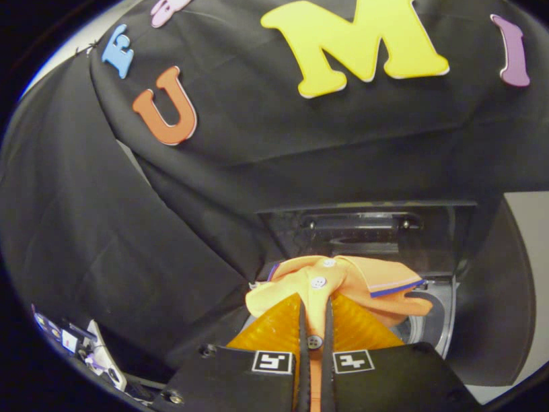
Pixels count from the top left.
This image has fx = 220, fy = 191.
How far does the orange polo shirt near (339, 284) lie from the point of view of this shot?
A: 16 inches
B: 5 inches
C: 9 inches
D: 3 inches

B

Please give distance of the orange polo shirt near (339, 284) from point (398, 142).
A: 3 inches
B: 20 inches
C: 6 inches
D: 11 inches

B

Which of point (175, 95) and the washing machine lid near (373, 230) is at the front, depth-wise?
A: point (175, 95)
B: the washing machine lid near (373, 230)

B

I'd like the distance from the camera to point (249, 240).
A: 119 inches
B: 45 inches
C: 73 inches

B

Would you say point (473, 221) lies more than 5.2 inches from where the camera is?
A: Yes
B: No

A

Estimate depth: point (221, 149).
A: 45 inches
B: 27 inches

B

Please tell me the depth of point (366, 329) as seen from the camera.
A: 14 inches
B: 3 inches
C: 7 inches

B

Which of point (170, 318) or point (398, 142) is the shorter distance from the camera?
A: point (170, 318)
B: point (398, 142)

B

